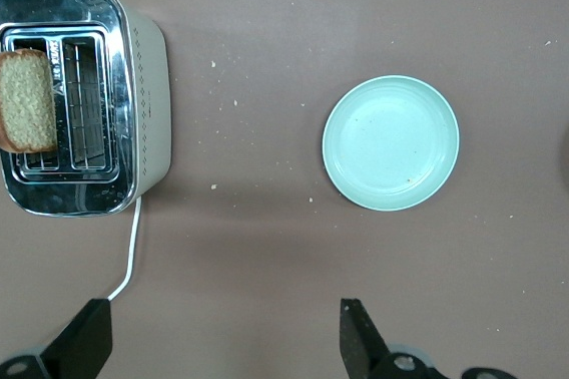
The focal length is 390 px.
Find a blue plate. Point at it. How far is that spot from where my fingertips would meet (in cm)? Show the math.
Where the fingertips would meet: pixel (227, 306), depth: about 16.4 cm
Blue plate: pixel (392, 134), depth: about 57.5 cm
Forward = object depth - fingertip depth = 57.5 - 16.4 = 41.1 cm
Right of the fingertips: about 21.9 cm
Down from the fingertips: about -9.9 cm
Total distance = sqrt(forward^2 + right^2 + down^2) = sqrt(41.1^2 + 21.9^2 + (-9.9)^2) = 47.6 cm
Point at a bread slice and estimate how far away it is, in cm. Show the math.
Location: (15, 82)
Edge pixels: (13, 52), (21, 153)
Apparent span = sqrt((21 - 13)^2 + (153 - 52)^2) = 101 px
True span: about 9.9 cm
Depth = focal length * true span / apparent span = 390 * 9.9 / 101 = 38.2 cm
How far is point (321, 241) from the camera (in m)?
0.61
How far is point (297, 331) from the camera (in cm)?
63.4
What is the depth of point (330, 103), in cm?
57.6
